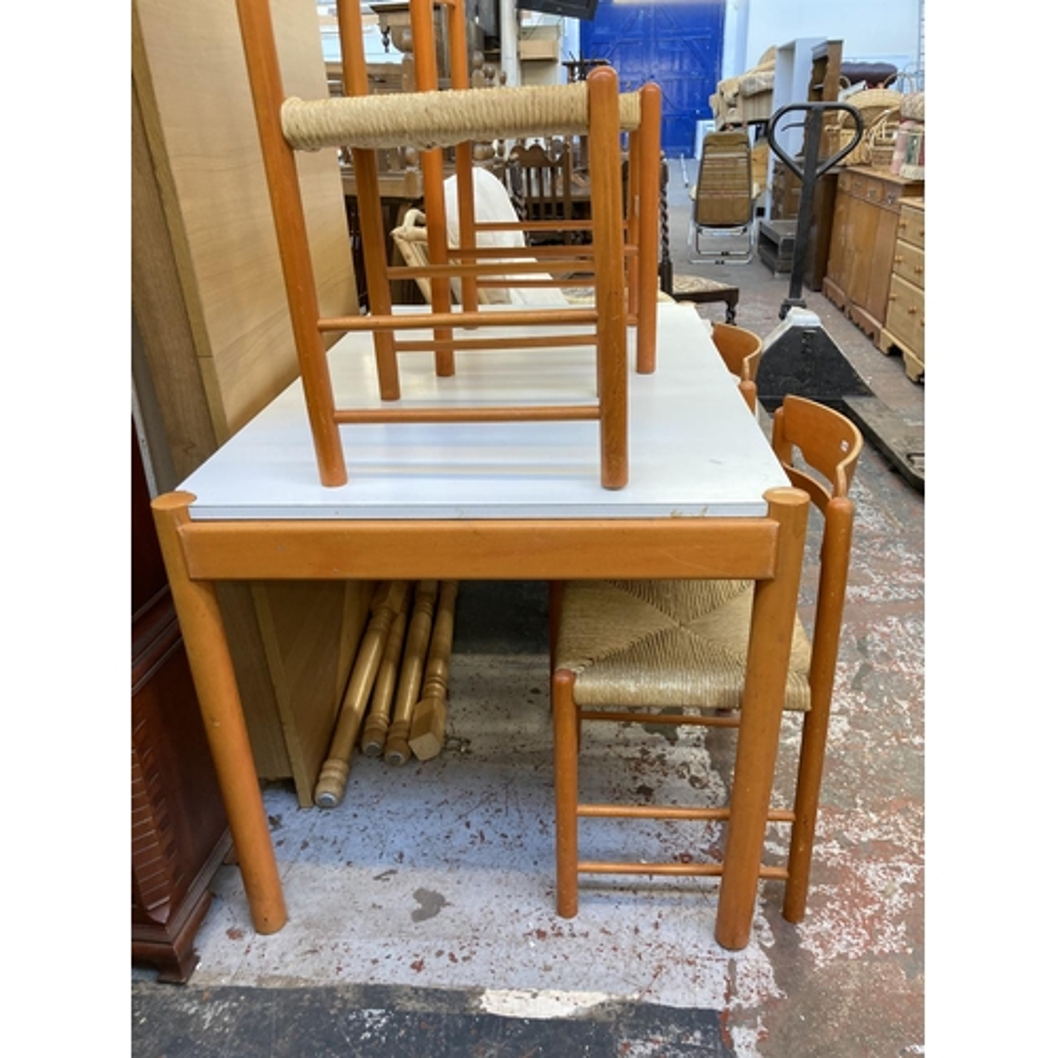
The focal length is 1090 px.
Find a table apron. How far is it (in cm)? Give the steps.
Pixel: (479, 546)
Endpoints: (183, 546), (775, 546)
Size in pixels = 775 - 183 = 592 px
Actual size ≈ 71.3 cm
Distance = focal length · actual size / size in pixels = 1090 · 71.3 / 592 = 131.3 cm
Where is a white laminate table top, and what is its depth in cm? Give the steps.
Pixel: (506, 458)
Endpoints: (180, 487), (756, 424)
Size in pixels = √((756 - 180)² + (487 - 424)²) = 579 px
Actual size ≈ 75.9 cm
Distance = focal length · actual size / size in pixels = 1090 · 75.9 / 579 = 142.9 cm
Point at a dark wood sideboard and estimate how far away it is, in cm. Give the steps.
Pixel: (166, 767)
Endpoints: (136, 436), (178, 978)
Size in pixels = √((178 - 136)² + (978 - 436)²) = 544 px
Actual size ≈ 76.8 cm
Distance = focal length · actual size / size in pixels = 1090 · 76.8 / 544 = 153.9 cm
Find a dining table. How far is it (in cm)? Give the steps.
Pixel: (496, 532)
Endpoints: (166, 551), (807, 513)
Size in pixels = √((807 - 166)² + (551 - 513)²) = 642 px
Actual size ≈ 79.4 cm
Distance = focal length · actual size / size in pixels = 1090 · 79.4 / 642 = 134.8 cm
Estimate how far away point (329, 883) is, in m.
1.69
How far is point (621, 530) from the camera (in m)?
1.29
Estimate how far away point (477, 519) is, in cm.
130.3
